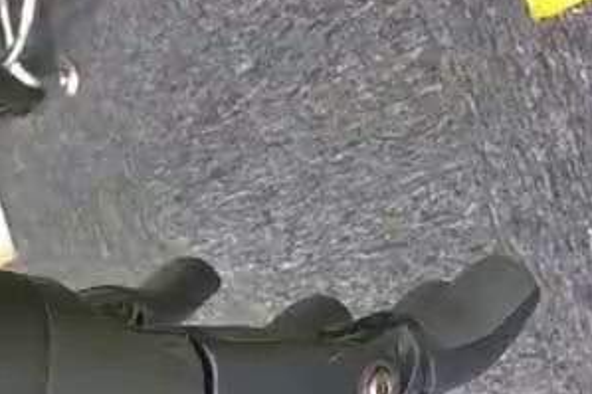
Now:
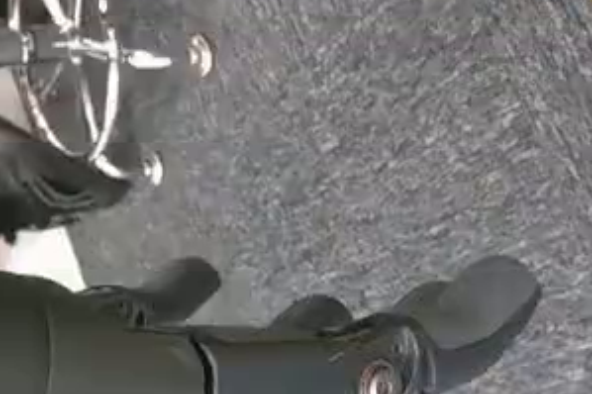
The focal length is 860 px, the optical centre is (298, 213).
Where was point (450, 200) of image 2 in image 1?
[356, 128]
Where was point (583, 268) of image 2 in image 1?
[474, 199]
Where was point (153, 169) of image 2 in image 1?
[68, 79]
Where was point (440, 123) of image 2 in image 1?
[352, 52]
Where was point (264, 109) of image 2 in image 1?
[182, 27]
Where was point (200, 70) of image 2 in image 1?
out of view
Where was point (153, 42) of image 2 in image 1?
out of view
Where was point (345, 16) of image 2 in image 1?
out of view
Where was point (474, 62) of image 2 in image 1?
out of view
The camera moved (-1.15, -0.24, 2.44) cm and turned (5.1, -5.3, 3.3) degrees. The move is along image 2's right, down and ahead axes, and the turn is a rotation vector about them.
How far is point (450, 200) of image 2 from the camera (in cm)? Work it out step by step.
Same point in image 1: (356, 128)
Lens distortion: small
Without the rotation = (356, 128) rotated by (-5.1, 5.3, -3.3) degrees = (433, 199)
Disparity in x = 433 - 450 = -17 px
Pixels from centre = 433 - 298 = 135 px
Depth = (focal length * move right - pixels from centre * move ahead) / disparity = (860 * (-1.15) - 135 * 2.44) / (-17) = (-989 - 329.4) / (-17) = -1318.4 / (-17) = 77.6 cm
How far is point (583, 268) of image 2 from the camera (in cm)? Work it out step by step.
Same point in image 1: (474, 199)
Lens distortion: small
Without the rotation = (474, 199) rotated by (-5.1, 5.3, -3.3) degrees = (560, 264)
Disparity in x = 560 - 583 = -23 px
Pixels from centre = 560 - 298 = 262 px
Depth = (focal length * move right - pixels from centre * move ahead) / disparity = (860 * (-1.15) - 262 * 2.44) / (-23) = (-989 - 639.28) / (-23) = -1628.28 / (-23) = 70.8 cm
